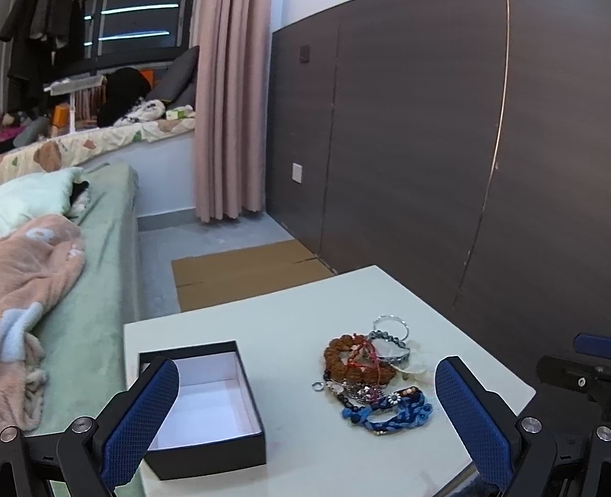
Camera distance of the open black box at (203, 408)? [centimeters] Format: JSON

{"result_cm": 27.3}

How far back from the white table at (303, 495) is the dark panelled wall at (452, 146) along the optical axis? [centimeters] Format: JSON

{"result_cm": 52.7}

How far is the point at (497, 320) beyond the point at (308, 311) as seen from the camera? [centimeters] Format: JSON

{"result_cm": 23.1}

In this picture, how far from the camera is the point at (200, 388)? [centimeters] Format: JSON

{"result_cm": 29.6}

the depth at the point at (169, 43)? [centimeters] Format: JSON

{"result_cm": 195.8}

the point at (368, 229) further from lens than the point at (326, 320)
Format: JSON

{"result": true}

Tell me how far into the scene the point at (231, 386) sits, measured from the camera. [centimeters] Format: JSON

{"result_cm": 30.4}

